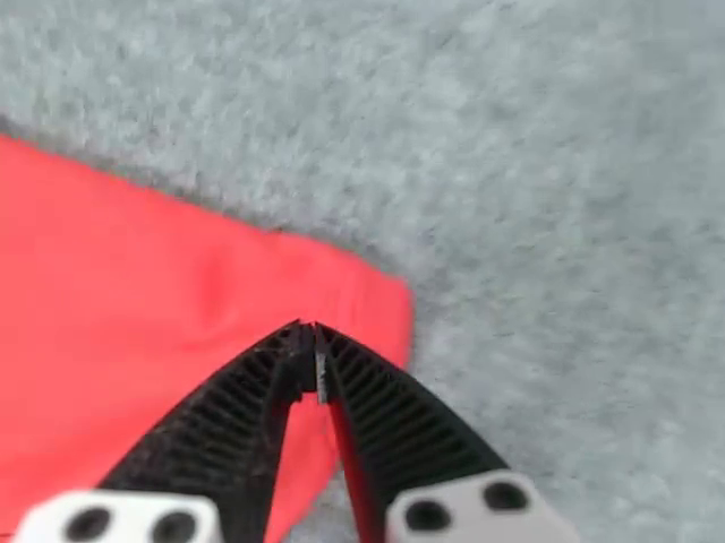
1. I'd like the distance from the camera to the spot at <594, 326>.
0.201 m
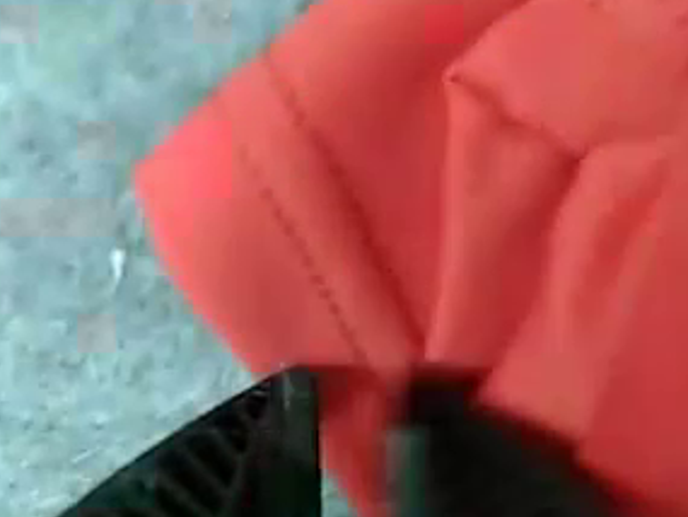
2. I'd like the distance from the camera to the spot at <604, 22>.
0.112 m
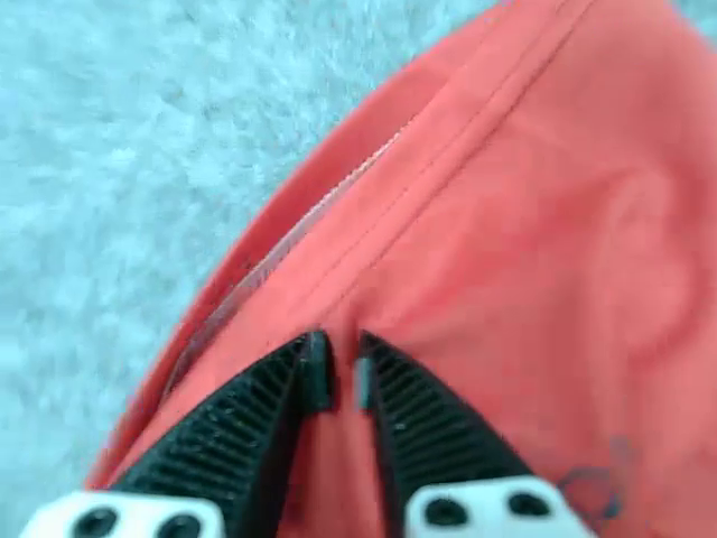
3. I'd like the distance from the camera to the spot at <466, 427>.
0.095 m
